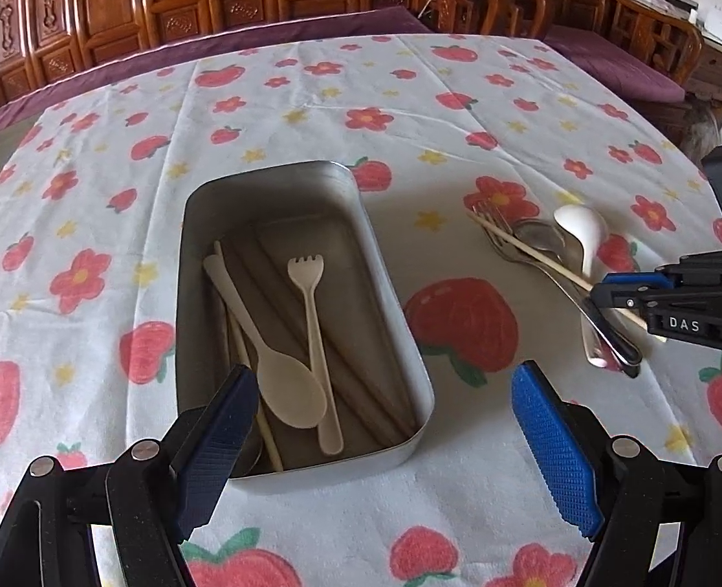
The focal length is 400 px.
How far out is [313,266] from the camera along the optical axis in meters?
0.27

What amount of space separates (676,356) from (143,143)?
0.58 meters

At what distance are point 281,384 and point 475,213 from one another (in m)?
0.21

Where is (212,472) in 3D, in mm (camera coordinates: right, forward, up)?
(-36, 84, -43)

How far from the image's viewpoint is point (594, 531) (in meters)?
0.06

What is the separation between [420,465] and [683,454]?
0.19 meters

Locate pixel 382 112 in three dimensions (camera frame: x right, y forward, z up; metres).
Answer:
(0.023, 0.425, 0.207)

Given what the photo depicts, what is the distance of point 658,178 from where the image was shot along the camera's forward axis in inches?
14.58

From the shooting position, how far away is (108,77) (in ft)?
2.79

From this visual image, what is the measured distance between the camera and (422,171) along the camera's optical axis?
0.36 metres

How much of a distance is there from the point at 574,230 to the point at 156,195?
0.38m

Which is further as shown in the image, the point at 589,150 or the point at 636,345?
the point at 589,150

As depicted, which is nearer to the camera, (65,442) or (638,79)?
(65,442)

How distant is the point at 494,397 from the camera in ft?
0.75

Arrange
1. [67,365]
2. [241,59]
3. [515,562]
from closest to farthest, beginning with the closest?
[515,562] → [67,365] → [241,59]

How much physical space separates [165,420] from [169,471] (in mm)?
173

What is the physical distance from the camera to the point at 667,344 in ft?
0.80

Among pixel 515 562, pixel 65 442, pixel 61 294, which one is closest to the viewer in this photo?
pixel 515 562

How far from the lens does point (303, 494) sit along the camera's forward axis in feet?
0.65

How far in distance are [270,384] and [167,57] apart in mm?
1095

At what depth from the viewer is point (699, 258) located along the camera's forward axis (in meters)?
0.21

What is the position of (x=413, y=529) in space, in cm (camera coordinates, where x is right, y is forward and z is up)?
(2.6, 18.6, -12.7)

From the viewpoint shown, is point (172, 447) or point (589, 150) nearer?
point (172, 447)
